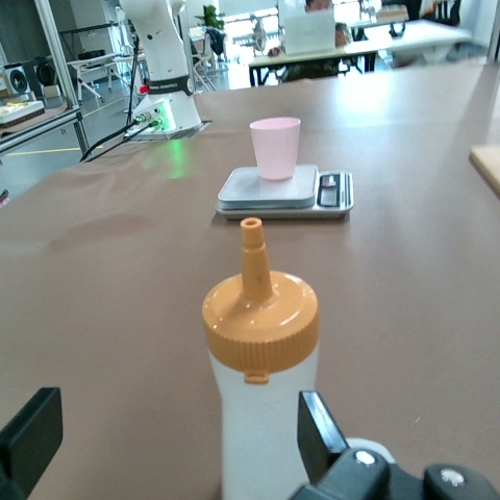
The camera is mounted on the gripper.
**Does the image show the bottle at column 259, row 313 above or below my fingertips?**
above

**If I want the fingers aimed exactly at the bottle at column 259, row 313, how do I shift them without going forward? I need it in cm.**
3.2 cm right; 3.3 cm up

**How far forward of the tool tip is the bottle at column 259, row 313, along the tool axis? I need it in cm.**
around 1.0 cm

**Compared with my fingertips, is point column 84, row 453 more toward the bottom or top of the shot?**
bottom

